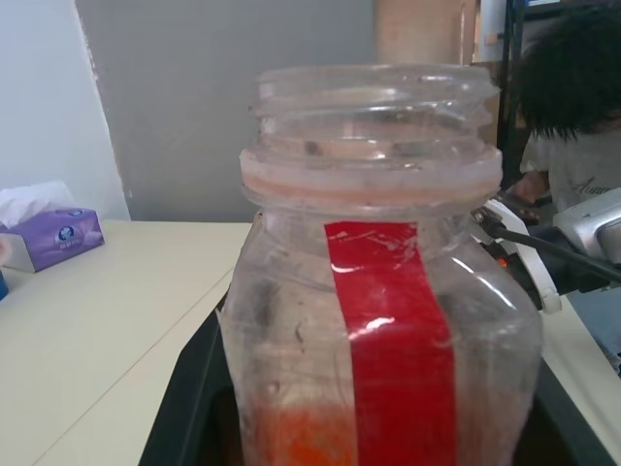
Estimate the distance between the camera and point [88, 426]. Approx. 27cm.
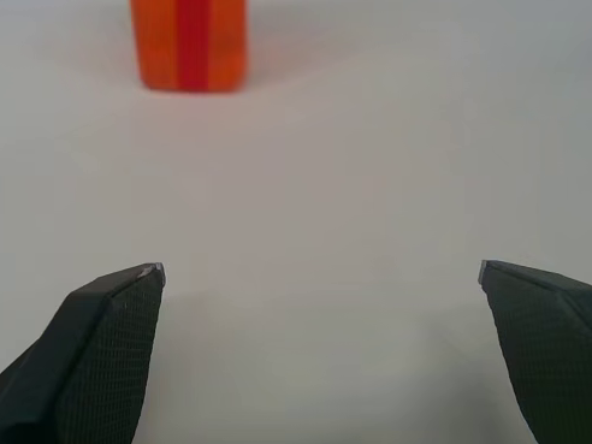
Estimate the distance between the camera and point [318, 442]. Approx. 8cm.
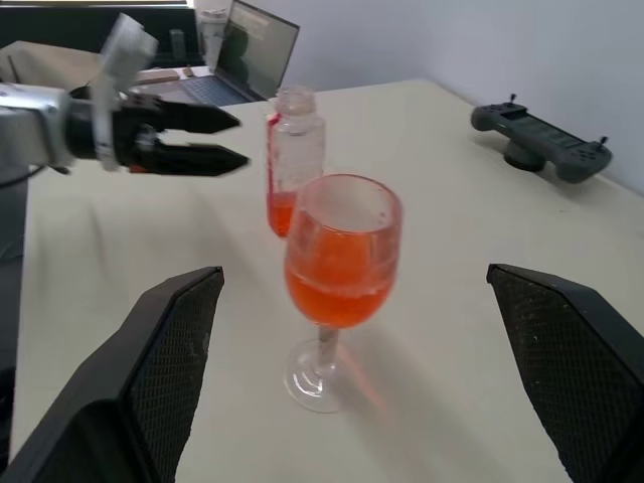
Estimate the distance between the camera and point [90, 269]. Approx. 39cm.
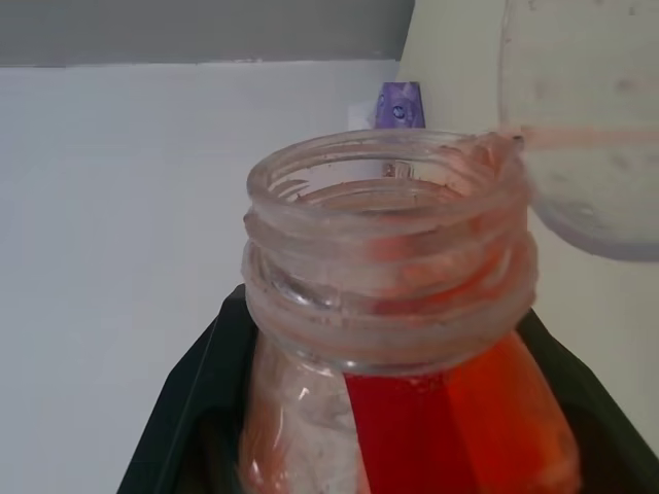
Estimate the distance between the camera and point [230, 351]. Approx. 7cm.
